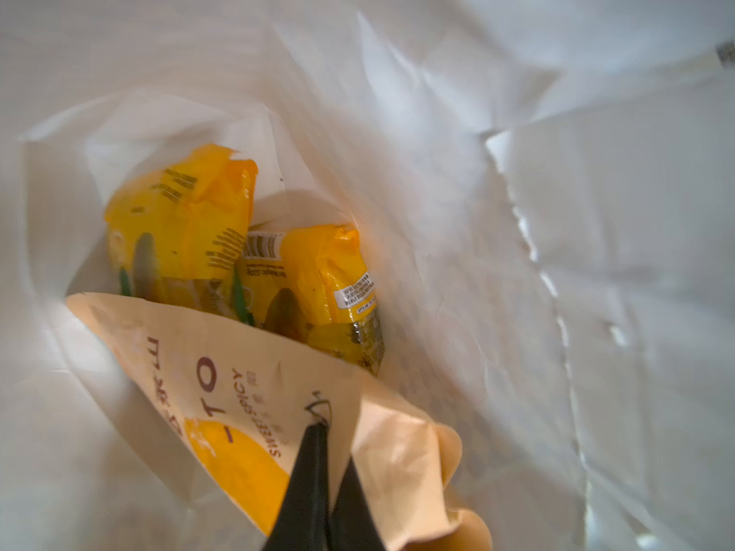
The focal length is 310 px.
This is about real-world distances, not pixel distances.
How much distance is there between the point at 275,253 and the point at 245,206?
0.132 feet

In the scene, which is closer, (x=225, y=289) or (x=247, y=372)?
(x=247, y=372)

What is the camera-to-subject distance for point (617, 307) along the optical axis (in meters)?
0.08

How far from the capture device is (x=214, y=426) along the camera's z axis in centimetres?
12.4

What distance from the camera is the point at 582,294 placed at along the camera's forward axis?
0.271ft

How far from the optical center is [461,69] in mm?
66

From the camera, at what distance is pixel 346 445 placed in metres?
0.08

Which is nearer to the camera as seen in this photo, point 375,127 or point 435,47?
point 435,47

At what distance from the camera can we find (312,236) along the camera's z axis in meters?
0.21

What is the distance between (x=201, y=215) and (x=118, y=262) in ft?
0.25

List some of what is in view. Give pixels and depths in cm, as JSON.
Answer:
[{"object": "pale orange snack packet", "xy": [210, 381], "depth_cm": 11.8}]

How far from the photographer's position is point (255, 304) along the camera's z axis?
0.24 m

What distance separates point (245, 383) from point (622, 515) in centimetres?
12.3

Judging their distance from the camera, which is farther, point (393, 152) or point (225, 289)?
point (225, 289)

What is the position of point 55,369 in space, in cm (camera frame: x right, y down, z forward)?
(-19.1, 5.4, 16.4)

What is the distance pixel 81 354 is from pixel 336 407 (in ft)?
0.66

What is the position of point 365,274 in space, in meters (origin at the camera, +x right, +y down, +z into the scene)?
(-0.004, -0.001, 0.216)

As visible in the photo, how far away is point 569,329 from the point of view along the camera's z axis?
9.3 cm
